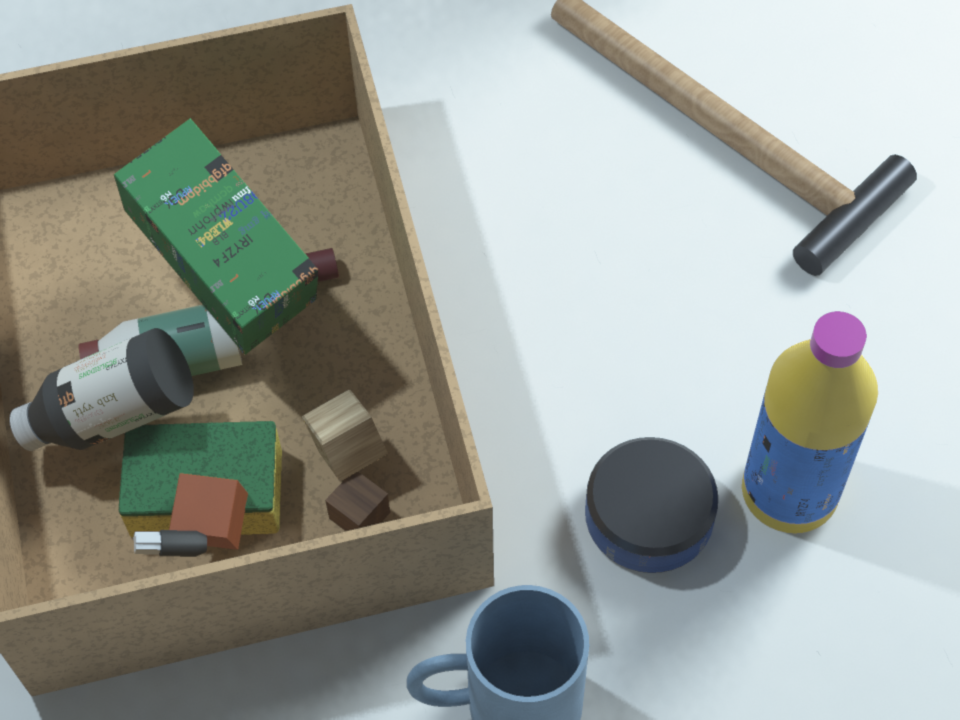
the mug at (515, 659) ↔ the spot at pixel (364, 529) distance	15.0 cm
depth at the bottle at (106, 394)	109.9 cm
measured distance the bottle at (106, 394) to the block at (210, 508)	10.1 cm
